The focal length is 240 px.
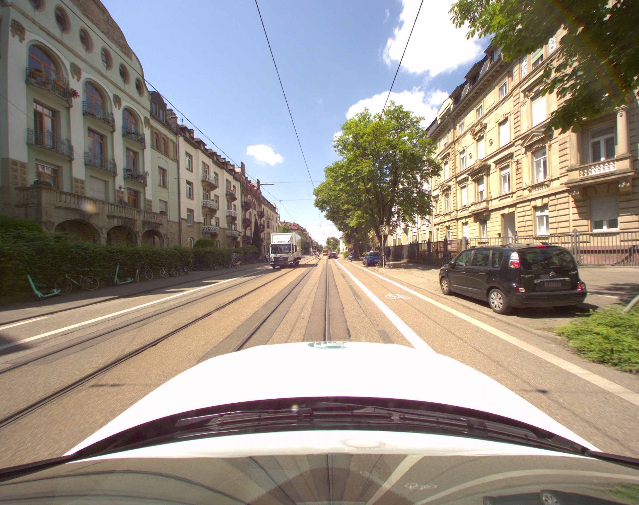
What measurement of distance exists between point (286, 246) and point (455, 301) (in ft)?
60.5

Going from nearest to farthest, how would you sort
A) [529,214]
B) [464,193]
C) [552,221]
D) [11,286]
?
[11,286]
[552,221]
[529,214]
[464,193]

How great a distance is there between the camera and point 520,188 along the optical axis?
1797 cm

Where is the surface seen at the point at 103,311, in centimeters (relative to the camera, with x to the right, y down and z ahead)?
(-664, 179, 721)

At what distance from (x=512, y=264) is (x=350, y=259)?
3478 centimetres

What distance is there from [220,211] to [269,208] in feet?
109

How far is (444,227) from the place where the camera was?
29719 mm

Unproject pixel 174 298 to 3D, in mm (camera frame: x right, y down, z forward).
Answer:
(-5495, 1721, 8782)

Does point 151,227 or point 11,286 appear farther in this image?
point 151,227

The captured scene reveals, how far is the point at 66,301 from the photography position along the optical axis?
342 inches

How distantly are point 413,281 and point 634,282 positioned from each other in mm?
6885

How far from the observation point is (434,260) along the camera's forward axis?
20191mm

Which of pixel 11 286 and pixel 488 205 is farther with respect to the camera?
pixel 488 205

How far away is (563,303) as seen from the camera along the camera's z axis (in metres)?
5.12

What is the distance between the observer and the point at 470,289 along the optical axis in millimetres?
6665

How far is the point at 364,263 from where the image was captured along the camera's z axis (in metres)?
26.8

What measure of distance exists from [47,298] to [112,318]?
5.96 metres

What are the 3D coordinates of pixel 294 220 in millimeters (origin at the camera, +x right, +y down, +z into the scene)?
(-6817, -6987, 55080)

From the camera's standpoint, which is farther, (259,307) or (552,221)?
(552,221)

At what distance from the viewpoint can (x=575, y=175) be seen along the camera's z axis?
13418 millimetres

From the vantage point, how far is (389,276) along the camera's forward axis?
14246mm

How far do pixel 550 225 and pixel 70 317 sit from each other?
2379cm

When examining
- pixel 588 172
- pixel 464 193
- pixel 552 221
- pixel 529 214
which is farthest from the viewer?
pixel 464 193
